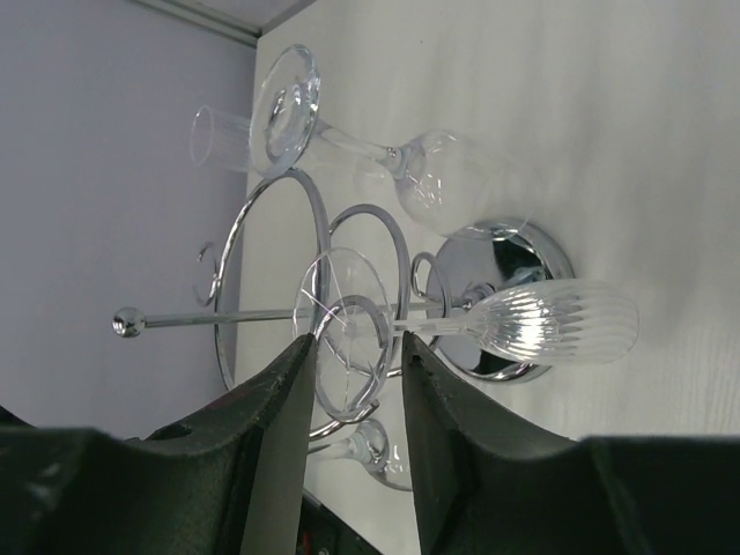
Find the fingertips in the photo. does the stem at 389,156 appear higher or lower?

Higher

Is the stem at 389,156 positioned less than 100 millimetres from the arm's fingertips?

No

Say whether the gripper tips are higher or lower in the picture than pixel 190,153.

Lower

